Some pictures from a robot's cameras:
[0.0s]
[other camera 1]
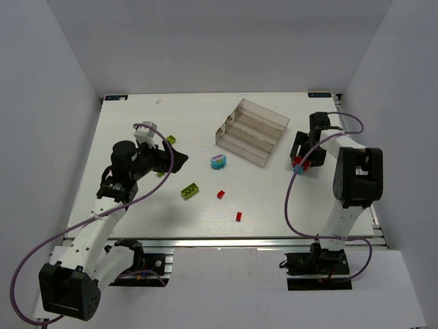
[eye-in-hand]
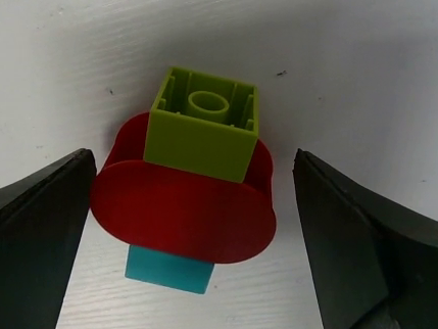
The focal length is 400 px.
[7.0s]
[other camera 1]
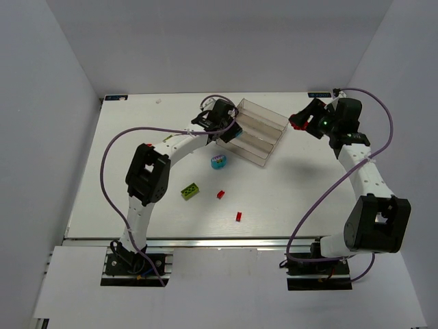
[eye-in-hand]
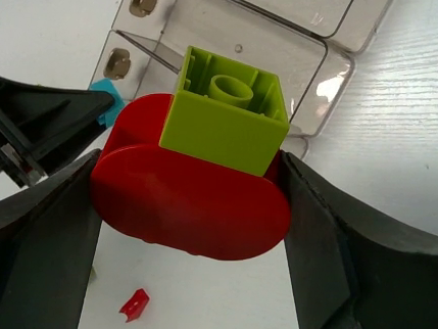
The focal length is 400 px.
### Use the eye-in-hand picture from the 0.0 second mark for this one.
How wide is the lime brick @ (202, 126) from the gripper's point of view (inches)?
1.2 inches

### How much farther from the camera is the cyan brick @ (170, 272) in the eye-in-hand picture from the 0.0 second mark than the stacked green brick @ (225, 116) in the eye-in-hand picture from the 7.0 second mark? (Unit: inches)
1.7 inches

